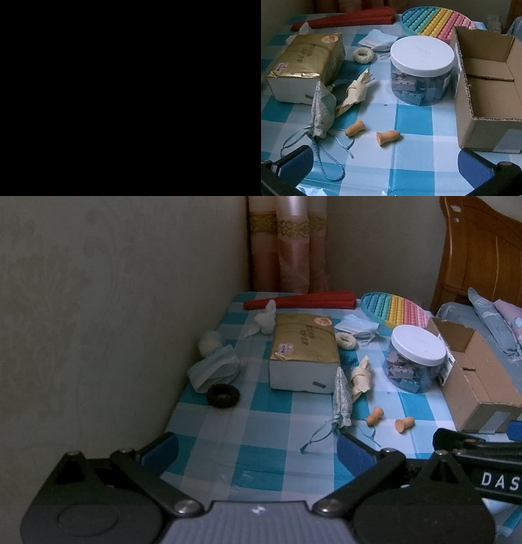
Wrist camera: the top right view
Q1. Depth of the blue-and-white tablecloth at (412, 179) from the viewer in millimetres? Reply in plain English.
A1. About 251 millimeters.

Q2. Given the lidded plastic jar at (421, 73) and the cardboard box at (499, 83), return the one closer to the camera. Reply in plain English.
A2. The lidded plastic jar.

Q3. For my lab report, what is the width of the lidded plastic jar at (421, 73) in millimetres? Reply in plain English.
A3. 86 millimeters wide.

